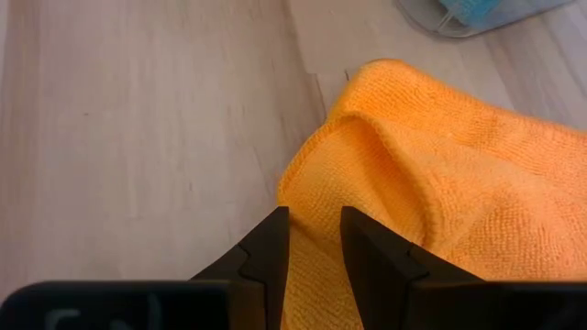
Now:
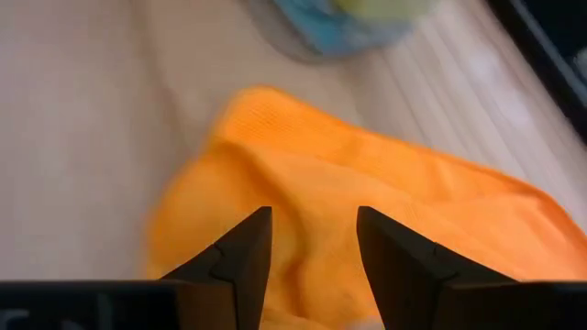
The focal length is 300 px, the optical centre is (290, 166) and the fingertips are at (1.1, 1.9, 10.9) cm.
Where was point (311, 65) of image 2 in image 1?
[452, 40]
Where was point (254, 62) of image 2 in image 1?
[389, 40]
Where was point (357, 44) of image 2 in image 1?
[512, 11]
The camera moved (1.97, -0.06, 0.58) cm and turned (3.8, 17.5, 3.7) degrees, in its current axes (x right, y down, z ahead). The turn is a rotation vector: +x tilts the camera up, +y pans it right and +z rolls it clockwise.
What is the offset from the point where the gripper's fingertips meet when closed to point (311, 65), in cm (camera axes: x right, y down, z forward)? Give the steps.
Match in image 1: (452, 40)
Lens distortion: small
With the camera's turn undone = (452, 40) rotated by (-3.8, -17.5, -3.7) degrees = (339, 68)
Parallax in x = 339 - 311 = 28 px
Pixels from centre = 339 - 290 = 49 px
Depth = (focal length × move right - pixels from centre × move ahead) / parallax = (300 × 1.97 - 49 × 0.58) / 28 = (591 - 28.42) / 28 = 562.58 / 28 = 20.1 cm
Right of the camera = (x - centre x) × depth / focal length = (311 - 290) × 20.1 / 300 = 1.4 cm
Down from the camera = (y - centre y) × depth / focal length = (65 - 166) × 20.1 / 300 = -6.8 cm
Offset = (right, down, depth) - fingertips = (1.4, -6.8, 20.1) - (1.1, 1.9, 10.9) = (0.3, -8.7, 9.2) cm
Between the fingers? no
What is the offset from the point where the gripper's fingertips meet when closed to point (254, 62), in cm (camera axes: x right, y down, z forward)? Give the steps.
Match in image 1: (389, 40)
Lens distortion: small
With the camera's turn undone = (389, 40) rotated by (-3.8, -17.5, -3.7) degrees = (286, 65)
Parallax in x = 286 - 254 = 32 px
Pixels from centre = 286 - 290 = -4 px
Depth = (focal length × move right - pixels from centre × move ahead) / parallax = (300 × 1.97 - (-4) × 0.58) / 32 = (591 - (-2.32)) / 32 = 593.32 / 32 = 18.5 cm
Right of the camera = (x - centre x) × depth / focal length = (254 - 290) × 18.5 / 300 = -2.2 cm
Down from the camera = (y - centre y) × depth / focal length = (62 - 166) × 18.5 / 300 = -6.4 cm
Offset = (right, down, depth) - fingertips = (-2.2, -6.4, 18.5) - (1.1, 1.9, 10.9) = (-3.3, -8.3, 7.6) cm
Between the fingers? no
